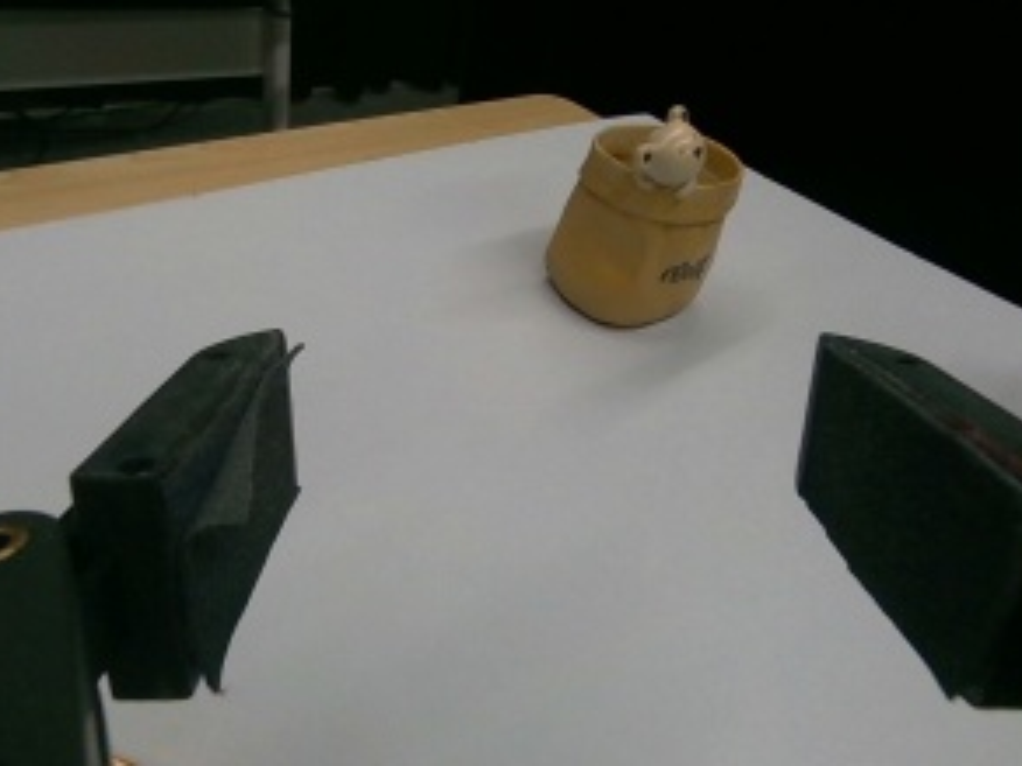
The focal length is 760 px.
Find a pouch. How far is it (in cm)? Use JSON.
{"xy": [642, 232], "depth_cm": 34.5}
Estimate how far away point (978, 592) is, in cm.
7.1
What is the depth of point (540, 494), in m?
0.284
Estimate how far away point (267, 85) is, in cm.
174.1
